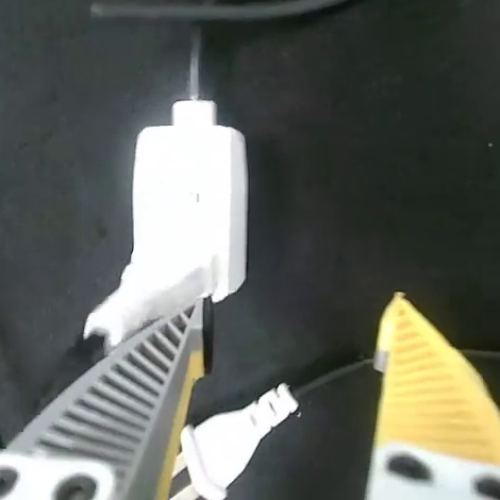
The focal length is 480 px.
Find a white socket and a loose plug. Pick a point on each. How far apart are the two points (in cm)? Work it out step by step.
White socket: at (193, 213), depth ~ 13.7 cm
Loose plug: at (235, 442), depth ~ 15.5 cm
Gap across the image ~ 7.3 cm
Depth gap = 15.5 - 13.7 = 1.8 cm
Total distance = sqrt(gap across the image**2 + depth gap**2) = sqrt(7.3**2 + 1.8**2) = 7.5 cm
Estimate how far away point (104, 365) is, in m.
0.099
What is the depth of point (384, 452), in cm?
7.1
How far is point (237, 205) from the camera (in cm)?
14.1
